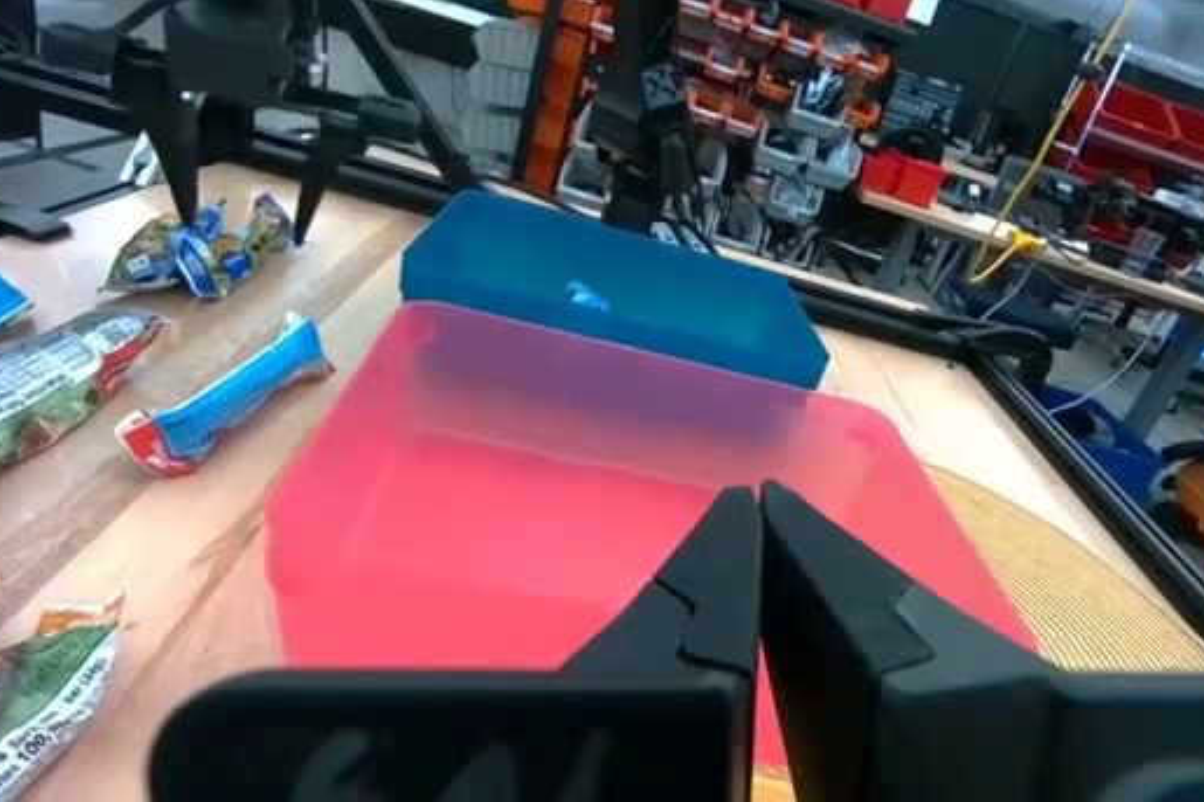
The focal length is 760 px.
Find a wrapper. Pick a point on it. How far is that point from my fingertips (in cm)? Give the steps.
Where the fingertips would meet: pixel (752, 514), depth ≈ 10.9 cm
Wrapper: pixel (17, 393), depth ≈ 28.4 cm
Forward = object depth - fingertip depth = 28.4 - 10.9 = 17.5 cm
Right of the fingertips ≈ -26.1 cm
Down from the fingertips ≈ -1.5 cm
Distance = √(forward² + right² + down²) = √(17.5² + (-26.1)² + (-1.5)²) = 31.5 cm
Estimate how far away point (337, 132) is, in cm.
43.0
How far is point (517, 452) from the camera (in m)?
0.38
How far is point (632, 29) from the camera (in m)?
0.60
